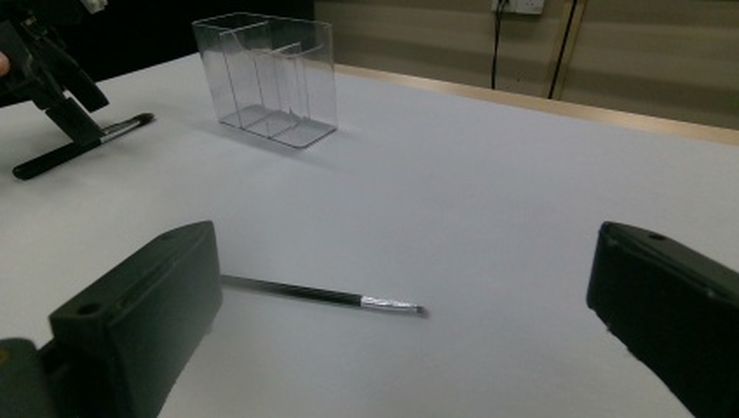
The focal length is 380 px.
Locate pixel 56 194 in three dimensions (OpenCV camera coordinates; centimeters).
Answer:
(-25.4, -1.1, 30.5)

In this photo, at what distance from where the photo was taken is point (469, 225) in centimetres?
26.1

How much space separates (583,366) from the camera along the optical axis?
6.91 inches

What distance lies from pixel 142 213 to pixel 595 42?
146.3cm

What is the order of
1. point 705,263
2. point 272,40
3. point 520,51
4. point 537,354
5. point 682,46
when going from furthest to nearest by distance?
point 520,51, point 682,46, point 272,40, point 537,354, point 705,263

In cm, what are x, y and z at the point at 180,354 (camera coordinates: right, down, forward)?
(-3.5, 2.7, 7.0)

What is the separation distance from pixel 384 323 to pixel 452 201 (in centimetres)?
12.1

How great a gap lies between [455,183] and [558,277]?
0.111 metres

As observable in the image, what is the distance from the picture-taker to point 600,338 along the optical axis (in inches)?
7.36

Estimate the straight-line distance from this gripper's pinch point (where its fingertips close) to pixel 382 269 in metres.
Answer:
0.122

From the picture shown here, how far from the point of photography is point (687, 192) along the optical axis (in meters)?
0.284

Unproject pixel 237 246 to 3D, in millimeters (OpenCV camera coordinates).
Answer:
(-87, 25, 251)

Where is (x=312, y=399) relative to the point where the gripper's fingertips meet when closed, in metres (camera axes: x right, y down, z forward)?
(-0.034, 0.078, 0.055)

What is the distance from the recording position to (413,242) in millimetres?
248

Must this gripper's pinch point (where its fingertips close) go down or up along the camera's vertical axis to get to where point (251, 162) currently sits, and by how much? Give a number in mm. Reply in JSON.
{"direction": "up", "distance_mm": 47}

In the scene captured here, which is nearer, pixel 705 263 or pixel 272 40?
pixel 705 263

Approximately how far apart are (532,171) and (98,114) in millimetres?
477

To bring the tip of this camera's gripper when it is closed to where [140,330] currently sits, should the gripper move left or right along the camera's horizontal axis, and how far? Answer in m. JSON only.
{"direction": "left", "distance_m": 0.044}

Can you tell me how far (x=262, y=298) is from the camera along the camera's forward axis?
0.703 ft

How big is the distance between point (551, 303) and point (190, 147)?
0.336 meters

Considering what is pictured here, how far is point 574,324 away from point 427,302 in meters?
0.075

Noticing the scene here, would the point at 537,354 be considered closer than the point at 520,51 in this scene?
Yes

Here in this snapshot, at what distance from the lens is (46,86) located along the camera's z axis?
0.995ft

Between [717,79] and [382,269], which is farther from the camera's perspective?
[717,79]

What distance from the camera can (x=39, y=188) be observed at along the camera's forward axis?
1.024 feet

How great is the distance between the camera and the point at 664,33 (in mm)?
1162

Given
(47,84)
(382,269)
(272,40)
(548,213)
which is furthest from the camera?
(272,40)
